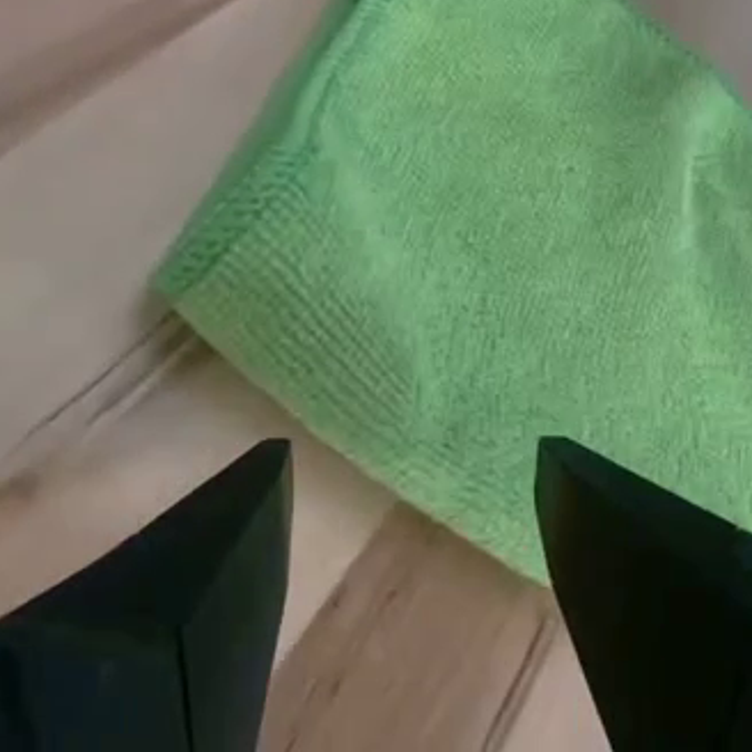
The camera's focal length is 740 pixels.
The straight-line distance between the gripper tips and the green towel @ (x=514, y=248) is 6.9 cm.
